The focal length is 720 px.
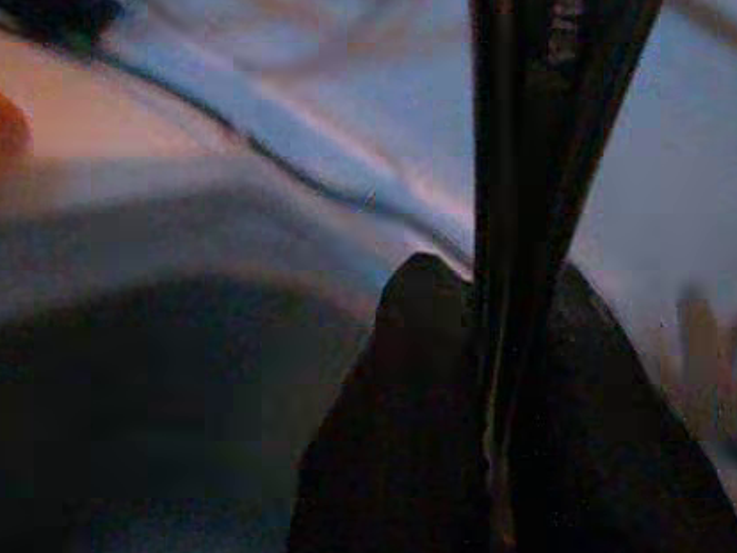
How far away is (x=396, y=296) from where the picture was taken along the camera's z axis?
8.1 centimetres

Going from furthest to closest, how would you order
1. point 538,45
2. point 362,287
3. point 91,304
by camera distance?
point 362,287 → point 91,304 → point 538,45

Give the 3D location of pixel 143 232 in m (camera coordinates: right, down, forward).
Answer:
(-0.082, -0.017, 0.268)

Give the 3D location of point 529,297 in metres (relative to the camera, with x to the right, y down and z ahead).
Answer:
(0.015, 0.002, 0.066)

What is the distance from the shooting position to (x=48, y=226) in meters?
0.236

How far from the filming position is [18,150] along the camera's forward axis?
0.744ft

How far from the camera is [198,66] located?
42.2 cm

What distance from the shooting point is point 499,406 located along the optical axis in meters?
0.074

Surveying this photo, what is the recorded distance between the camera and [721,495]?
60 millimetres

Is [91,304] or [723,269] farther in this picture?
[723,269]

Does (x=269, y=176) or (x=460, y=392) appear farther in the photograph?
(x=269, y=176)

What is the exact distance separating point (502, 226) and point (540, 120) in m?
0.010

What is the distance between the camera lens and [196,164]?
35.2 centimetres

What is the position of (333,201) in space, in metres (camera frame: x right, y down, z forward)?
(-0.019, -0.043, 0.403)

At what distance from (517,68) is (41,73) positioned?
346 millimetres

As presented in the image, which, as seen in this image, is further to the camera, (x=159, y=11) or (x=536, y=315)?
(x=159, y=11)

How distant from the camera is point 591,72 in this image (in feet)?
0.194

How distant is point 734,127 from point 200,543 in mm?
332

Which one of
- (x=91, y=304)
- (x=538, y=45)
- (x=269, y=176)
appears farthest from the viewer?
(x=269, y=176)

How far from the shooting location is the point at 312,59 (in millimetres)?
412

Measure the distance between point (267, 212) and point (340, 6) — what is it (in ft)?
0.447
